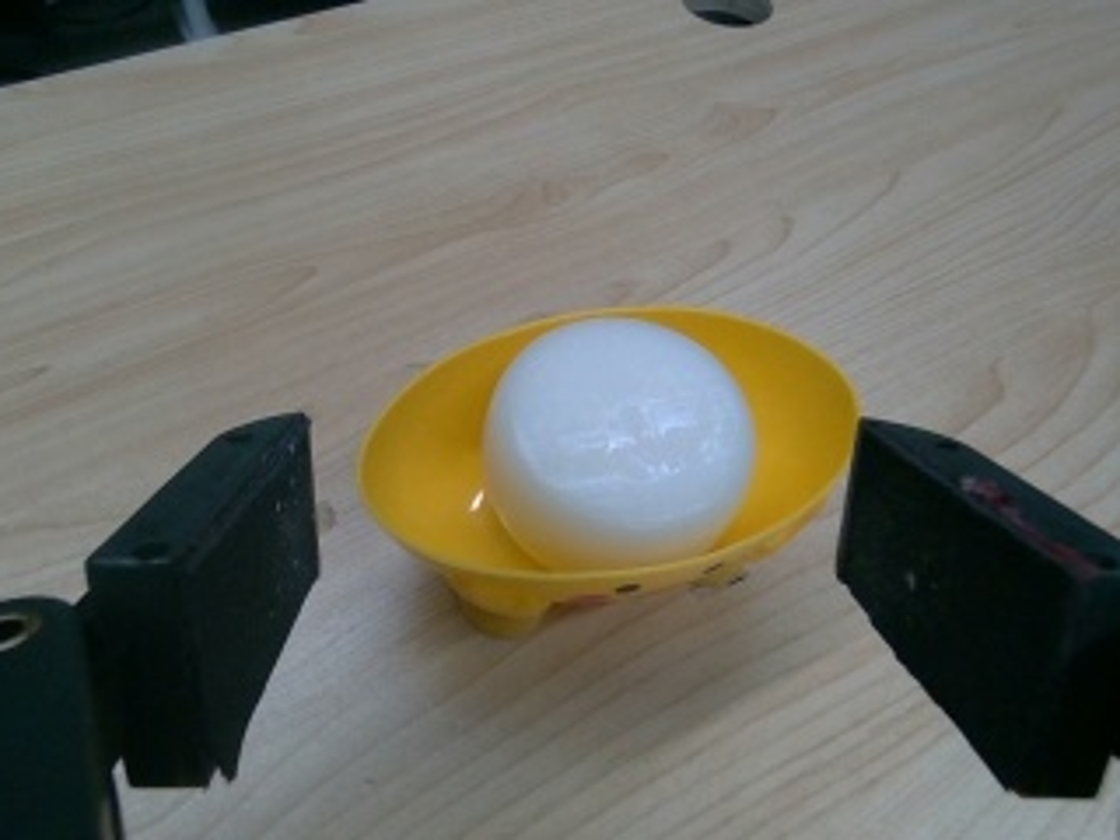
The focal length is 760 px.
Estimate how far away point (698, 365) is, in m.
0.19
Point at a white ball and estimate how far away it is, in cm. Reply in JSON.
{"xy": [617, 435], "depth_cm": 17.4}
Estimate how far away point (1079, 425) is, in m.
0.26
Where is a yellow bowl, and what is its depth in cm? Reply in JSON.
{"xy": [796, 411], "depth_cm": 20.5}
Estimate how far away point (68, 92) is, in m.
0.35
